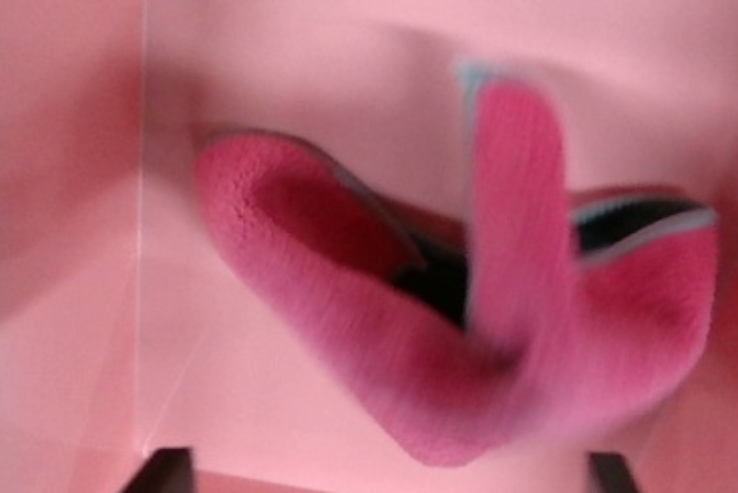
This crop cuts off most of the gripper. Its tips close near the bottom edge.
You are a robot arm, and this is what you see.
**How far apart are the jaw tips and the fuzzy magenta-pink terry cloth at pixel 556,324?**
8.7 centimeters

